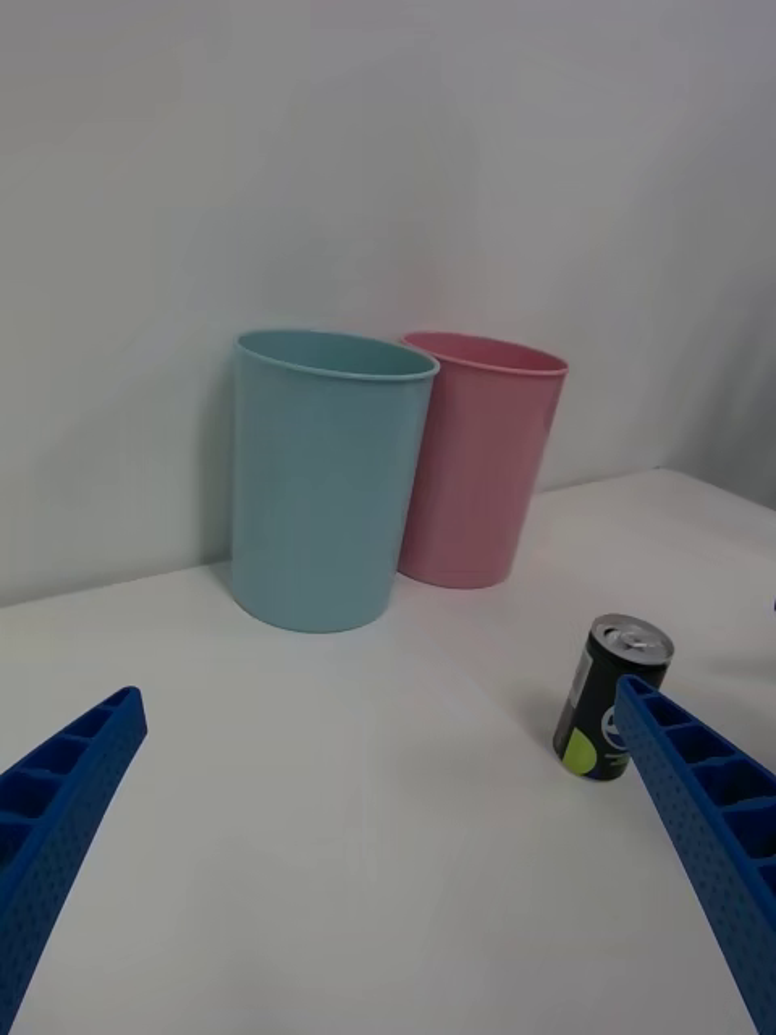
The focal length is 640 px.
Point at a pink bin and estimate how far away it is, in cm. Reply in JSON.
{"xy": [489, 422], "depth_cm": 55.4}
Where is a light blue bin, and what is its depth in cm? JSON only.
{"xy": [324, 455], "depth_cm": 45.9}
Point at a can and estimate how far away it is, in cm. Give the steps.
Position in the image: (586, 735)
Edges: (579, 773), (640, 620)
Apparent size = √((640 − 579)² + (773 − 620)²) = 165 px
Actual size ≈ 10.9 cm
Depth = focal length × actual size / apparent size = 640 × 10.9 / 165 = 42.3 cm
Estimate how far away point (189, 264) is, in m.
0.493
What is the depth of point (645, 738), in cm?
12.8
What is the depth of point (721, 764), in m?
0.114
